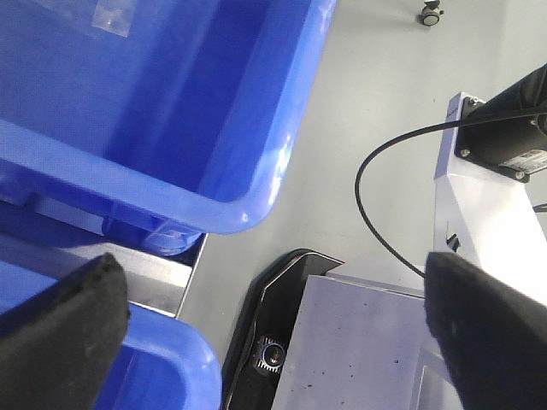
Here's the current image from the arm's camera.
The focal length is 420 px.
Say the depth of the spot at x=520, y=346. 2.7 inches
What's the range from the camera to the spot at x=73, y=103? 12.6 inches
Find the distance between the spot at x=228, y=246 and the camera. 38.5 inches
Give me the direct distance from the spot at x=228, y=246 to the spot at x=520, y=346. 36.5 inches
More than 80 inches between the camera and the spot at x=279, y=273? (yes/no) No
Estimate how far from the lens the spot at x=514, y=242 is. 17.4 inches
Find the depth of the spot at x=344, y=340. 27.4 inches
